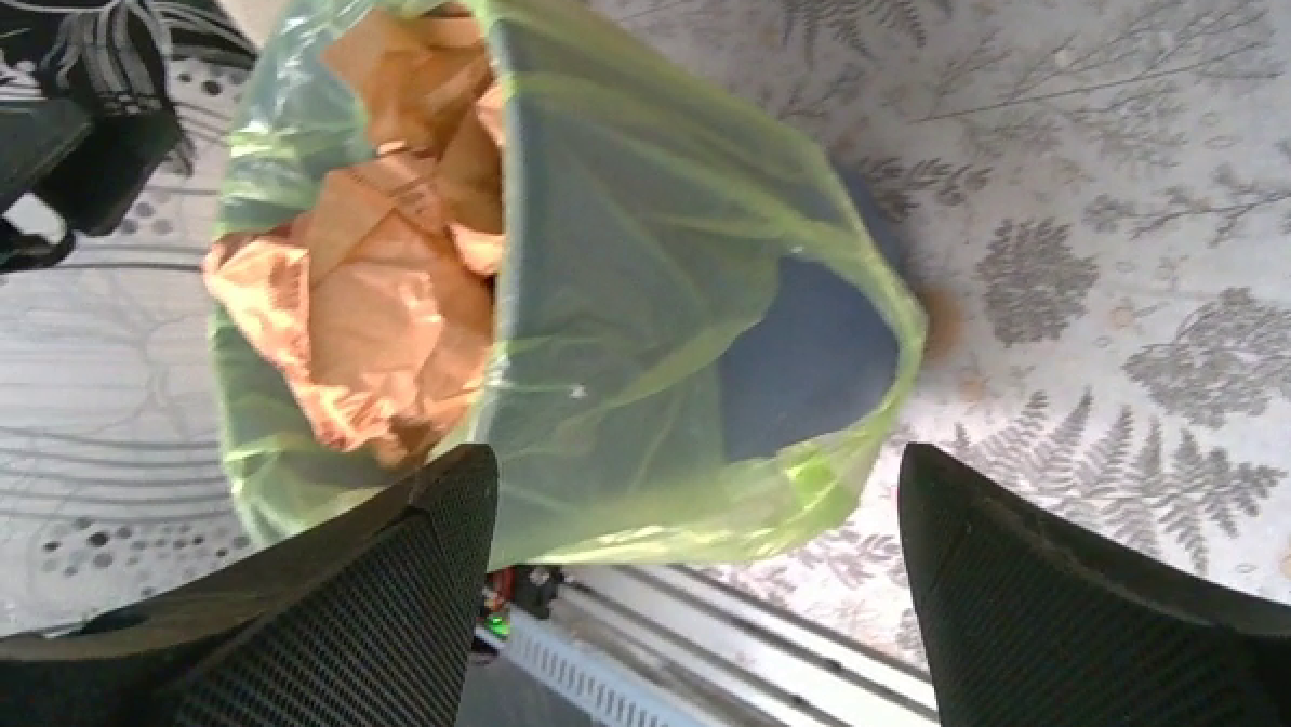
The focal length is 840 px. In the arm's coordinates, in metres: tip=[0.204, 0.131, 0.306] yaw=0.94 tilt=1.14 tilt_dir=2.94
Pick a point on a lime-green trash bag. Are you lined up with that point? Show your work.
Lime-green trash bag: pixel (723, 208)
Where the gripper would land if it went straight down: (1156, 432)
Offset right in the picture ≈ -0.076 m
Offset up in the picture ≈ 0.077 m
Picture right, in the arm's axes = (cos(yaw), sin(yaw)) = (cos(0.94), sin(0.94)) = (0.590, 0.808)
Picture up, in the arm's axes = (-sin(yaw), cos(yaw)) = (-0.808, 0.590)
Move = offset right * picture right + offset up * picture up = -0.076 * (0.590, 0.808) + 0.077 * (-0.808, 0.590) = (-0.107, -0.016) m
Target = tip + move = (0.204, 0.131) + (-0.107, -0.016) = (0.097, 0.115) m
Length of the move = sqrt((-0.107)^2 + (-0.016)^2) = 0.108 m
Lined up (within 0.02 m)? 0.108 >= 0.02, so no
